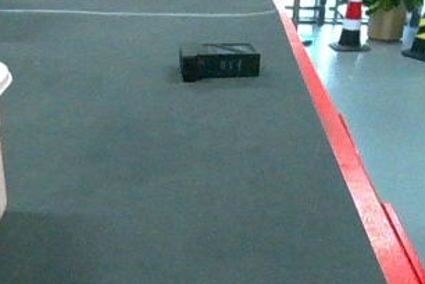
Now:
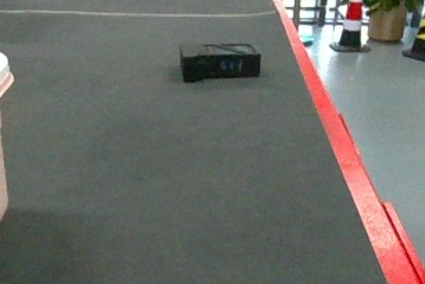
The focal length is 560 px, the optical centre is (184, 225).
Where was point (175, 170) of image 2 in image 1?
[174, 170]
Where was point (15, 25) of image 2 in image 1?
[14, 24]
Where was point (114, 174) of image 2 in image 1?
[113, 174]
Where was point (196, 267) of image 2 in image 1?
[195, 268]
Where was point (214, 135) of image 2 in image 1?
[213, 135]
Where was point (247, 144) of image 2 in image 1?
[247, 143]
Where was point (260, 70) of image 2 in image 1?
[259, 69]
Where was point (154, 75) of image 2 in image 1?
[153, 75]
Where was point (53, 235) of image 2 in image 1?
[52, 236]
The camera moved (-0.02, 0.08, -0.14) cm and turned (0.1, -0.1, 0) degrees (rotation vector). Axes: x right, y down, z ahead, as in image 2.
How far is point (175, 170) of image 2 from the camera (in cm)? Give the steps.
Match in image 1: (174, 170)
Lens distortion: small
With the camera's turn undone = (174, 170) rotated by (-0.1, 0.1, 0) degrees = (175, 171)
Shift in y = 171 − 170 = 1 px, too small to triangulate
Depth ≈ 65.2 cm
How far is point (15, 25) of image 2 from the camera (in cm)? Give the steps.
Match in image 1: (14, 24)
Lens distortion: small
With the camera's turn undone = (14, 24) rotated by (-0.1, 0.1, 0) degrees = (15, 25)
Shift in x = 15 − 15 = 0 px, too small to triangulate
Depth ≈ 132.1 cm
